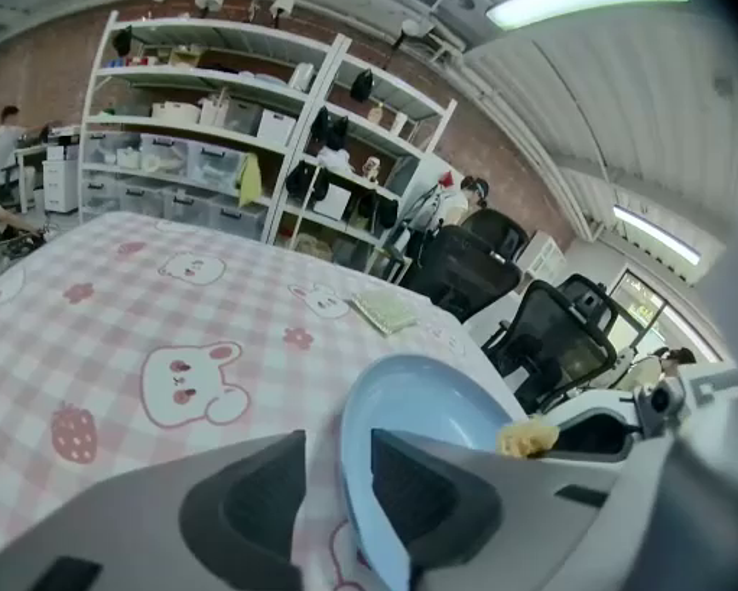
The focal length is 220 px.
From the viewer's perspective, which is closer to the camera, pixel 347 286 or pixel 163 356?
pixel 163 356

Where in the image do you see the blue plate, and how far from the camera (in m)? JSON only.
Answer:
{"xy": [433, 413], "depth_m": 0.185}

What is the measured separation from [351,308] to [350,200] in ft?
6.217

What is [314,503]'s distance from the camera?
0.099 metres

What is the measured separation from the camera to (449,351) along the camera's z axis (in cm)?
38.2

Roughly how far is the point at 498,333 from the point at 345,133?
1721 mm

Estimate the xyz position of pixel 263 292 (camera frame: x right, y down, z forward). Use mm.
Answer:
(-135, -6, 260)

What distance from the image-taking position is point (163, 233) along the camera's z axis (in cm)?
25.7

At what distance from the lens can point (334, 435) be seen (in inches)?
5.92

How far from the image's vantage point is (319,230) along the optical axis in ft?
7.370

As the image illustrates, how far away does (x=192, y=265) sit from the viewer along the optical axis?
0.763 feet

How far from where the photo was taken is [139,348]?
0.114 meters

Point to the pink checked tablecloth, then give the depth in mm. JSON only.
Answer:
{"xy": [133, 350], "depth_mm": 110}

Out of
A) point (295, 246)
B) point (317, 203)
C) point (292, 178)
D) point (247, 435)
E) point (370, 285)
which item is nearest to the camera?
point (247, 435)

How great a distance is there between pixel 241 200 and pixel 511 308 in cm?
328.7

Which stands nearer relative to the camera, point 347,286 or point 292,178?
point 347,286

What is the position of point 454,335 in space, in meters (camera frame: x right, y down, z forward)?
(0.184, 0.083, 0.457)

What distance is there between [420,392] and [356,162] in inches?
93.25

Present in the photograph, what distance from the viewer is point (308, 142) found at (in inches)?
59.20
